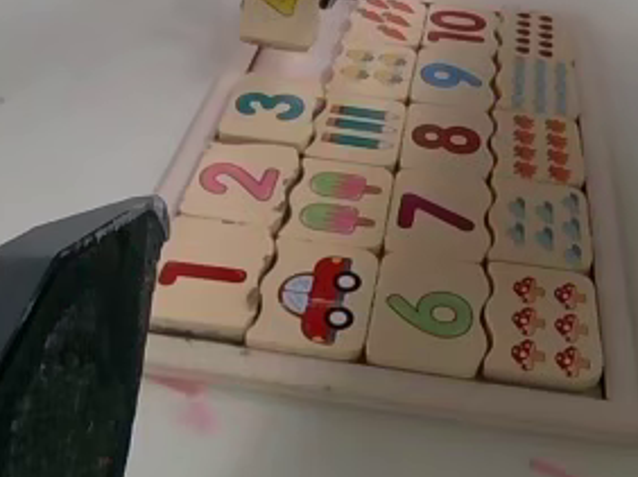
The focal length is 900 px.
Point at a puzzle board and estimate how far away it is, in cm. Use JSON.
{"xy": [471, 209], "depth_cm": 25.2}
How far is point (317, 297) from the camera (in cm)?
22.0
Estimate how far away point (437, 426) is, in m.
0.199
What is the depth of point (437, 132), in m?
0.281
